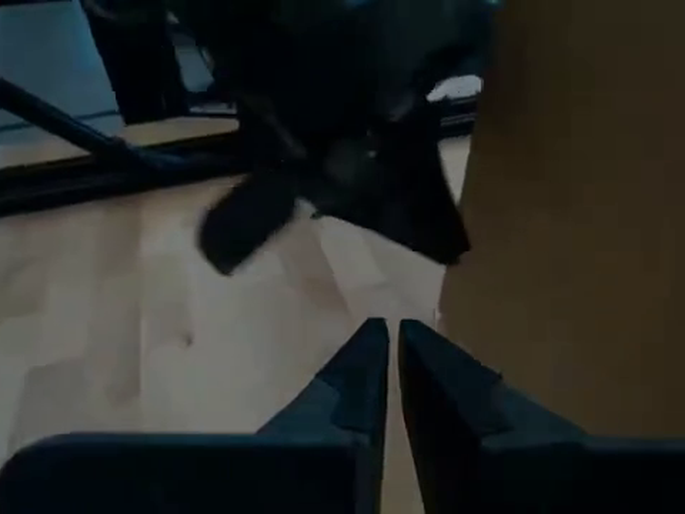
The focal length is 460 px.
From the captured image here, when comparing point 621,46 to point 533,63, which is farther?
point 533,63

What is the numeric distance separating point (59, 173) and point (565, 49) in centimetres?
55.7

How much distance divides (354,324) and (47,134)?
1.722ft

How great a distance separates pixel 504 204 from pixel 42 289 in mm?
413

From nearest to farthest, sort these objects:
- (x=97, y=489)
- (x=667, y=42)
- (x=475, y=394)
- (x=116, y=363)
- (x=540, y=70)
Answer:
(x=97, y=489)
(x=475, y=394)
(x=667, y=42)
(x=540, y=70)
(x=116, y=363)

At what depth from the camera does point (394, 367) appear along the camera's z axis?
93mm

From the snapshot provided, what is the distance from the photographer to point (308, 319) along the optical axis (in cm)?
40.0

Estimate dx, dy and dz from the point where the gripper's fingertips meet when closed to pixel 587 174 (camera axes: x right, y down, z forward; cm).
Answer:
(8.8, -5.2, 7.8)

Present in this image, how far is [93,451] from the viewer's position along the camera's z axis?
0.034 metres

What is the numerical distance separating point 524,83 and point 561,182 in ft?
0.161

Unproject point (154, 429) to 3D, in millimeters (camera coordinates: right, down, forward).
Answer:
(-132, 121, 324)

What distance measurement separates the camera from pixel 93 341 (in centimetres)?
38.2

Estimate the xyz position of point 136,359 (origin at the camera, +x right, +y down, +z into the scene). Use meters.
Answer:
(-0.165, 0.081, 0.370)

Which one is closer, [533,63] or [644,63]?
[644,63]

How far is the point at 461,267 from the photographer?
295 millimetres

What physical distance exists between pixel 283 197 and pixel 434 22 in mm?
90

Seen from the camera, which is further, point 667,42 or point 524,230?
point 524,230

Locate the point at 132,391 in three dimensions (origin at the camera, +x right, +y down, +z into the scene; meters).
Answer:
(-0.158, 0.101, 0.347)

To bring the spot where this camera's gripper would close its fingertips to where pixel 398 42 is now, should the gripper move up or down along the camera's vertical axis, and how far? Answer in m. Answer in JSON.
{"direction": "up", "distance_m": 0.102}

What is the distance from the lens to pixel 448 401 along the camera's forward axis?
2.63 inches

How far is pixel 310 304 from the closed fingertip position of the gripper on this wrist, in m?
0.308

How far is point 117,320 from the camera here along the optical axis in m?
0.400

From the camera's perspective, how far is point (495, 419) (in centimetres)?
6.1

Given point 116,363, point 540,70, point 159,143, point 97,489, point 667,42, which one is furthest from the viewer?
point 159,143

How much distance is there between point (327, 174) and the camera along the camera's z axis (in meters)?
0.211

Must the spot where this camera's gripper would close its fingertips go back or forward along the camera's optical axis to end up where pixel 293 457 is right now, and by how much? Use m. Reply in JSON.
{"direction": "back", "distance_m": 0.075}

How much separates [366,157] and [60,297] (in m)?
0.350
